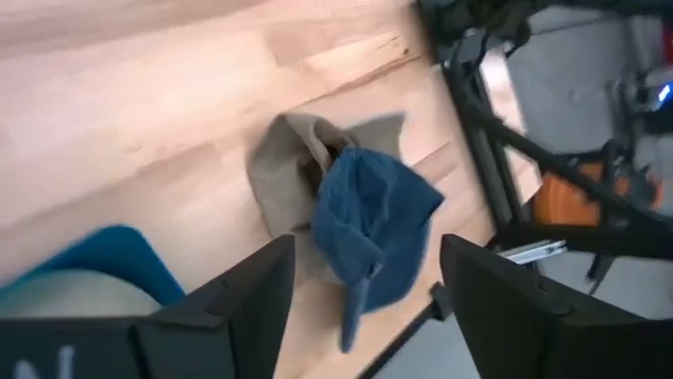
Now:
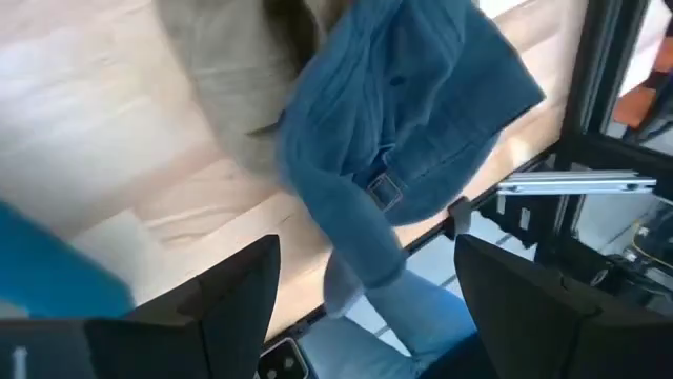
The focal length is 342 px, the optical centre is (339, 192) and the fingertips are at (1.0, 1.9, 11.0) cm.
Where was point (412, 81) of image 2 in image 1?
[373, 197]
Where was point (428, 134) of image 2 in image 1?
[388, 225]
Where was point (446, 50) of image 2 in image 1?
[384, 176]
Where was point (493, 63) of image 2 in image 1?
[413, 183]
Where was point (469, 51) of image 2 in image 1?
[398, 178]
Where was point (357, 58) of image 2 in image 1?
[343, 181]
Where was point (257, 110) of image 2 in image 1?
[295, 215]
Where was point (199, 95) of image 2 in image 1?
[265, 214]
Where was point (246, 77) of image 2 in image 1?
[290, 199]
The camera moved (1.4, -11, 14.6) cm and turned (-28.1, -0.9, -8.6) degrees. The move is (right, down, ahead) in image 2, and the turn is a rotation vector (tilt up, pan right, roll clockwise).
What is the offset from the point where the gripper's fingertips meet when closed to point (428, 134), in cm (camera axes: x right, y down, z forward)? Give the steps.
In image 1: (388, 225)
Lens distortion: small
With the camera's turn undone = (388, 225) rotated by (28.1, 0.9, 8.6) degrees = (405, 59)
Parallax in y = 59 - 134 = -75 px
Pixels from centre = 59 - 192 = -133 px
Depth = (focal length * move down - pixels from centre * move ahead) / parallax = (342 * (-11) - (-133) * 14.6) / (-75) = (-3762 - (-1941.8)) / (-75) = -1820.2 / (-75) = 24.3 cm
Right of the camera = (x - centre x) * depth / focal length = (428 - 339) * 24.3 / 342 = 6.3 cm
Down from the camera = (y - centre y) * depth / focal length = (134 - 192) * 24.3 / 342 = -4.1 cm
From the fingertips = (right, down, depth) - fingertips = (6.3, -4.1, 24.3) - (1.0, 1.9, 11.0) = (5.3, -6.0, 13.3) cm
If I closed now, would that point be between the fingertips? no
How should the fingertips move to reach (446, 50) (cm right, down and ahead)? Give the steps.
In image 1: (384, 176)
Lens distortion: small
With the camera's turn undone = (384, 176) rotated by (28.1, 0.9, 8.6) degrees = (413, -2)
Parallax in y = -2 - 50 = -52 px
Pixels from centre = -2 - 192 = -194 px
Depth = (focal length * move down - pixels from centre * move ahead) / parallax = (342 * (-11) - (-194) * 14.6) / (-52) = (-3762 - (-2832.4)) / (-52) = -929.6 / (-52) = 17.9 cm
Right of the camera = (x - centre x) * depth / focal length = (446 - 339) * 17.9 / 342 = 5.6 cm
Down from the camera = (y - centre y) * depth / focal length = (50 - 192) * 17.9 / 342 = -7.4 cm
From the fingertips = (right, down, depth) - fingertips = (5.6, -7.4, 17.9) - (1.0, 1.9, 11.0) = (4.6, -9.3, 6.9) cm
If I closed now, would that point be between the fingertips? no
